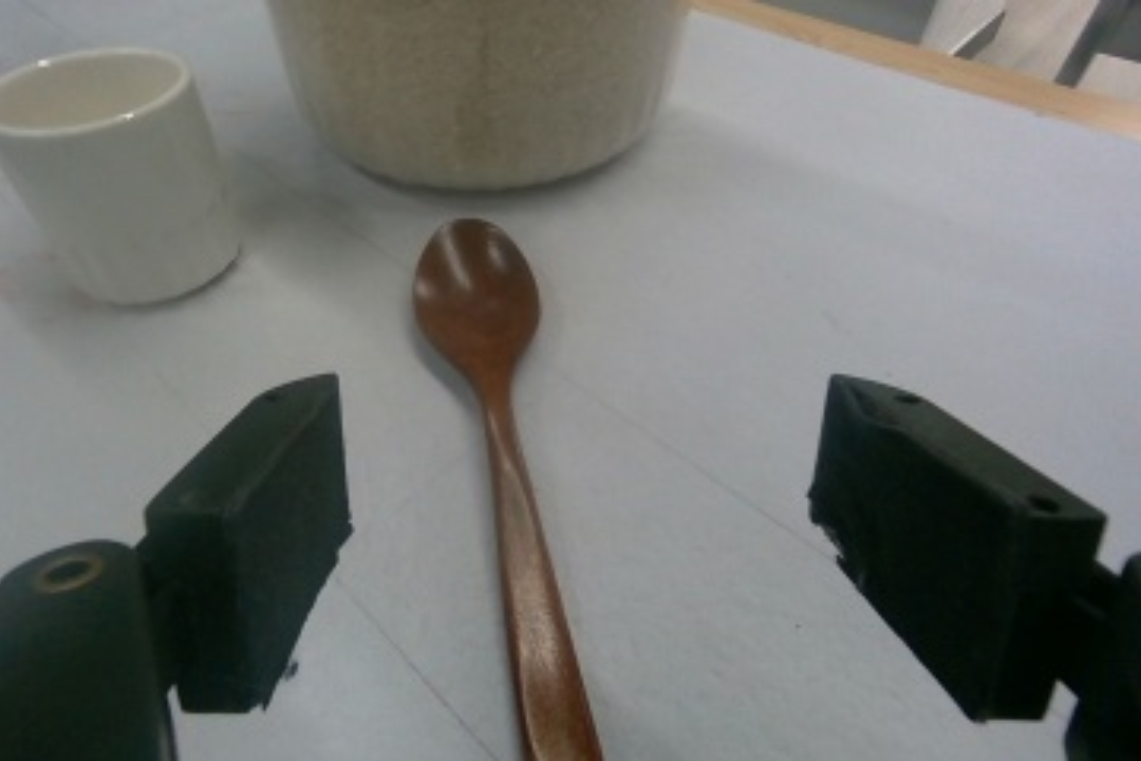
From one end to the other, the cup at (103, 147) is roughly 0.086 metres.
From the viewpoint of this photo, the cup at (103, 147) is 0.200 metres away.
In reality, the cup at (103, 147) is 0.059 metres wide.
